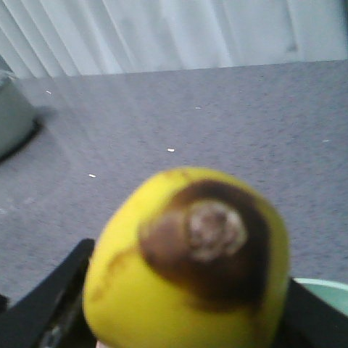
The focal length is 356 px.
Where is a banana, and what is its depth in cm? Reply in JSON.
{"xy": [166, 304], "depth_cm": 6.4}
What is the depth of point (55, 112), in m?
0.938
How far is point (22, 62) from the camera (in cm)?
125.7
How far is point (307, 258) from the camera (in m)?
0.353
